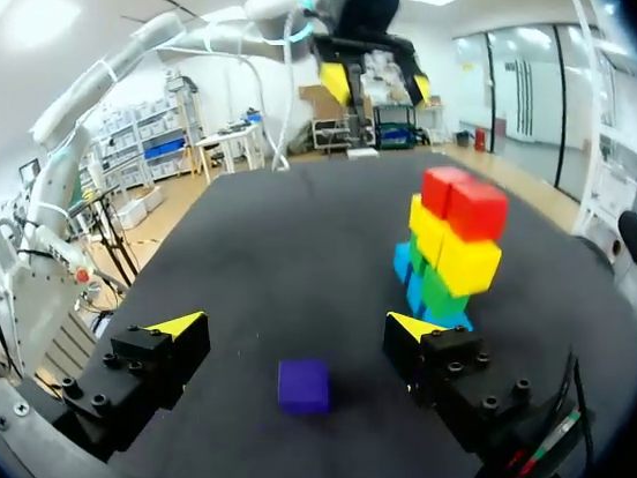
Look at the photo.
**the depth at the surface at (x=169, y=275)? A rough figure will do.**
11 in

**Which is closest to the camera between the surface at (x=229, y=192) and the surface at (x=134, y=127)?**
The surface at (x=229, y=192)

**Would you say the surface at (x=343, y=411) or the surface at (x=427, y=144) is farther from the camera?**
The surface at (x=427, y=144)

**Looking at this photo, what's the depth of the surface at (x=409, y=136)? A rough figure will do.**
146 in

**Estimate depth: the surface at (x=253, y=403). A rough figure will do.**
6 in

